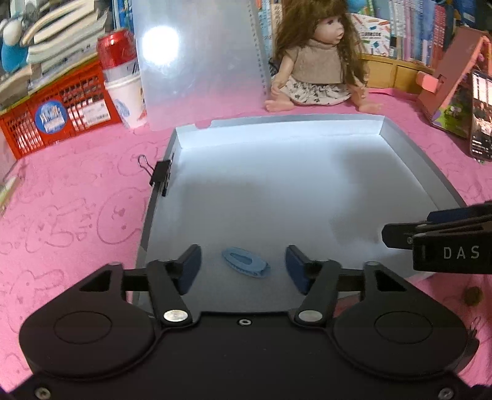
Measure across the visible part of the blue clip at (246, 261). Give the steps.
Actual size ≈ 1.7 cm
Endpoints: (241, 273), (250, 252)
Apparent size = √((250 - 241)² + (273 - 252)²) = 23 px
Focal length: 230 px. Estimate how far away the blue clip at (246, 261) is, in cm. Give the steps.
Depth = focal length × actual size / apparent size = 230 × 1.7 / 23 = 17.0 cm
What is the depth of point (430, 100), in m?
0.336
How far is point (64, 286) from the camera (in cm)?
15.9
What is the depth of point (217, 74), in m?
0.358
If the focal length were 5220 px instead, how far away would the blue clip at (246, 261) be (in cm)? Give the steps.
Depth = focal length × actual size / apparent size = 5220 × 1.7 / 23 = 385.8 cm
